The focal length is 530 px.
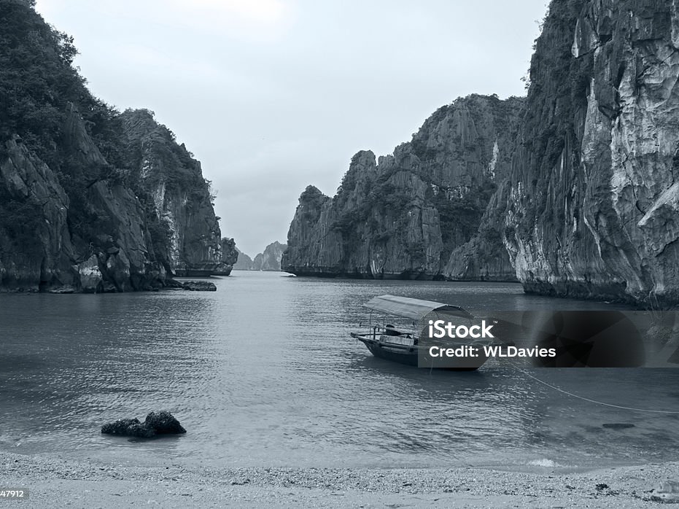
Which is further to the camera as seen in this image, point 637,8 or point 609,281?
point 609,281

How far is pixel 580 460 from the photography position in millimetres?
14977

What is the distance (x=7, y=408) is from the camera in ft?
63.3

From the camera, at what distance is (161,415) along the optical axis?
17106 mm

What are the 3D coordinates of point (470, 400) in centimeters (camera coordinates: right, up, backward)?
(533, -593, -2162)

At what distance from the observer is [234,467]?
14.2m

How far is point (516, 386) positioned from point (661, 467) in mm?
10502

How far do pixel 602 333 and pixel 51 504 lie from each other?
38.3m

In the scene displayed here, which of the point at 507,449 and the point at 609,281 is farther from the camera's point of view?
the point at 609,281

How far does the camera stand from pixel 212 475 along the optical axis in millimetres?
13478

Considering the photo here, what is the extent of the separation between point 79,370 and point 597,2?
51203 mm

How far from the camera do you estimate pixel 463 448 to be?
628 inches

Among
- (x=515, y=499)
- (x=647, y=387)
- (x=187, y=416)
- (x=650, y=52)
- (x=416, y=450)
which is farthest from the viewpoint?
(x=650, y=52)

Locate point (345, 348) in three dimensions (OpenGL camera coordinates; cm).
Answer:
(38, -600, -3422)

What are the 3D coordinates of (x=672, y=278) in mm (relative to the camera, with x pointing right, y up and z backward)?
(22719, -1672, -36268)

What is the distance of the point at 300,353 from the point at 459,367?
33.0 ft

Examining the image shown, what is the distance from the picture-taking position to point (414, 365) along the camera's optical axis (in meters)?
28.5

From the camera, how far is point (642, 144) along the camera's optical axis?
39.0 metres

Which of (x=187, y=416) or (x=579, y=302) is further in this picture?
(x=579, y=302)

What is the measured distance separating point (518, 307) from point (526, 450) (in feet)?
153

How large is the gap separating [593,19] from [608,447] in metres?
47.1

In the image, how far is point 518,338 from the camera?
3781 centimetres

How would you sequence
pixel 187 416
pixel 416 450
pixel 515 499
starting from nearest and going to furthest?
pixel 515 499, pixel 416 450, pixel 187 416
